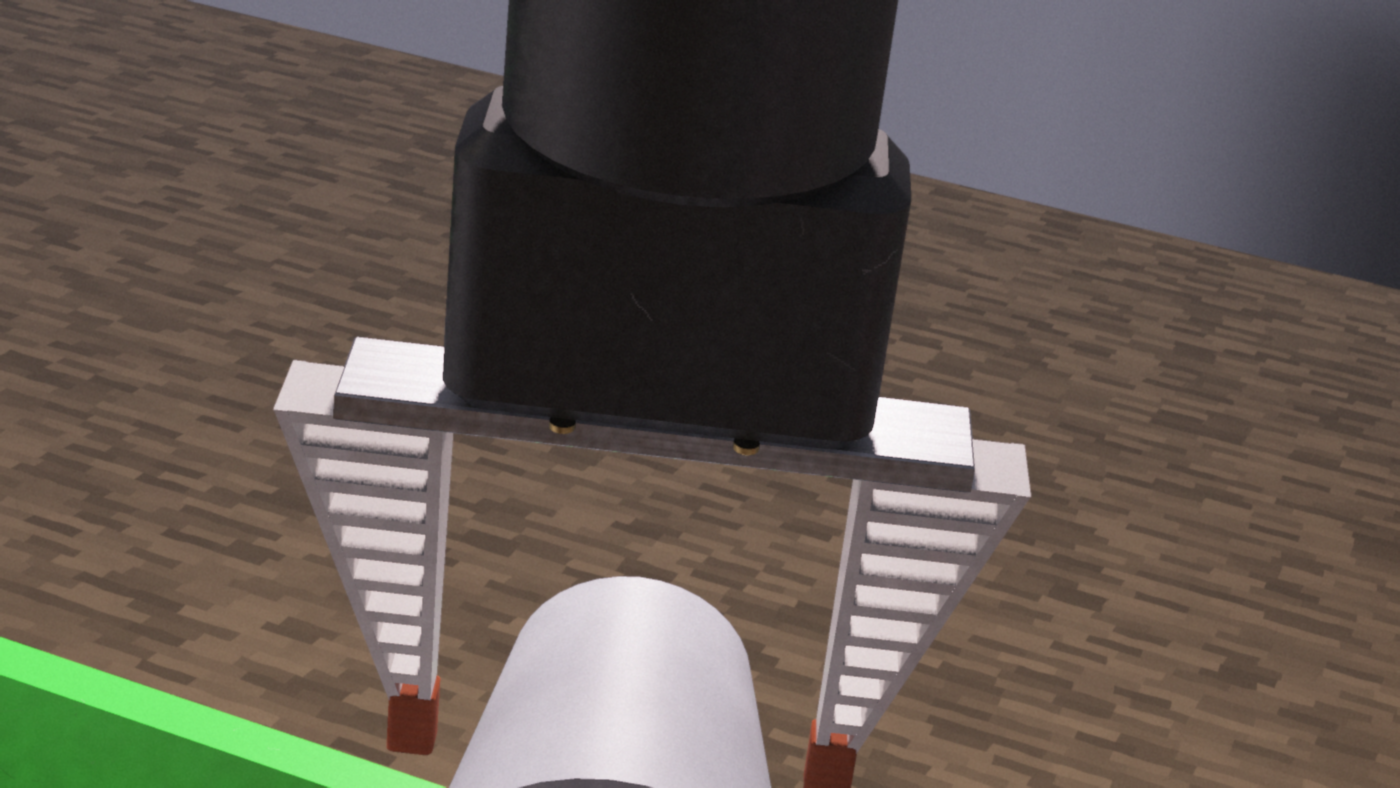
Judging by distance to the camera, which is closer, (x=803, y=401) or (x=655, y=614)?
(x=803, y=401)

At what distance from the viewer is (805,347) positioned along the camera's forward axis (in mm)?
423

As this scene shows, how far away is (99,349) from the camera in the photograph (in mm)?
3657

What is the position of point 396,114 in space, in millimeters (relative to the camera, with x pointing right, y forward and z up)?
(-618, 4857, 569)

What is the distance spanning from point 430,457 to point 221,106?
14.620 ft

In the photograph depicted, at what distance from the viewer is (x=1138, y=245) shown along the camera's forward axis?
4676mm

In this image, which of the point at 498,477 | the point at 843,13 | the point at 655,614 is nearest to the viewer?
the point at 843,13

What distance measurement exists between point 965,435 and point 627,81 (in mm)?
107

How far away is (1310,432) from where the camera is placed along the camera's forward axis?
3.93 m

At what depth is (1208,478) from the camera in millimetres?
3719

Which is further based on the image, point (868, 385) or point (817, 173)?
point (868, 385)

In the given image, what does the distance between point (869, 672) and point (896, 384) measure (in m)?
3.45

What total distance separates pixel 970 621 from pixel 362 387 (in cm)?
281.5

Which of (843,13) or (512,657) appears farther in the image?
(512,657)

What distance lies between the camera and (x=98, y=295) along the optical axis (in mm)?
3843

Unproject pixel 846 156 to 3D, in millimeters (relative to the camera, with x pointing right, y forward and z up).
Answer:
(25, 400, 40)

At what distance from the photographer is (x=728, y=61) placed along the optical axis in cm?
37.8

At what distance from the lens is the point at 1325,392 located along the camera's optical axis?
13.451 feet

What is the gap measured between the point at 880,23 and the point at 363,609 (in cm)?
16.0

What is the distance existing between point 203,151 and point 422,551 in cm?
418.2

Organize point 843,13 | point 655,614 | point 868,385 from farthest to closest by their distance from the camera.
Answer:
point 655,614 → point 868,385 → point 843,13

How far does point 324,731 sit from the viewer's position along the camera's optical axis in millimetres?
2777

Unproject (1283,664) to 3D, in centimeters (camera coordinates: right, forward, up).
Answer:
(78.4, 320.3, -36.3)
